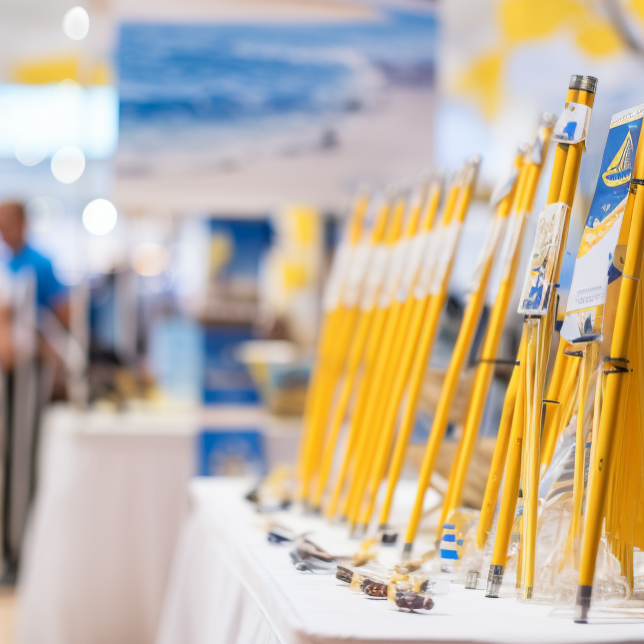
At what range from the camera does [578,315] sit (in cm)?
160

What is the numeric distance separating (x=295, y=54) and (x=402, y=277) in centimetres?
152

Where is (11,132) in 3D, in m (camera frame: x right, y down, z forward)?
(-3.67, -2.24, 14.14)

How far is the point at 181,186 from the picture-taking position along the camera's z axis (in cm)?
360

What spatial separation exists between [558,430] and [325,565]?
398mm

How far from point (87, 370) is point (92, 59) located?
175 cm

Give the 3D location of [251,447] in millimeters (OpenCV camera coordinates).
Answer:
(-218, 385, 3714)

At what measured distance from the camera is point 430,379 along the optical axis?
2.22 meters

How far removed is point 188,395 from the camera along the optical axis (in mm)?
4825

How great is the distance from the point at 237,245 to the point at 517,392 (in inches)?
103

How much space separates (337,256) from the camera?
9.09 ft

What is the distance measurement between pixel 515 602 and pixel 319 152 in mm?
2249

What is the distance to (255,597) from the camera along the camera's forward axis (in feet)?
5.88

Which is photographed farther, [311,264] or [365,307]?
[311,264]

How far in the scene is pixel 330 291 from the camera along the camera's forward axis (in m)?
2.71

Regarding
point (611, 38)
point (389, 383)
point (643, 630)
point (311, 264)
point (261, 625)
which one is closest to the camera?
point (643, 630)

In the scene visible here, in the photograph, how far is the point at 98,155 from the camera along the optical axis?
1134 cm

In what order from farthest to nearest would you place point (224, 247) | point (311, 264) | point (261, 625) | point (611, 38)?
point (311, 264) > point (611, 38) > point (224, 247) > point (261, 625)

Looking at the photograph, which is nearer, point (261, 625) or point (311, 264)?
point (261, 625)

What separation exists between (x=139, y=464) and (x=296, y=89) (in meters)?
1.25

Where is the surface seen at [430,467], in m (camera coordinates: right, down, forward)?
(0.17, 0.23, 1.92)

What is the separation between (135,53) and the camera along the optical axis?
3497mm
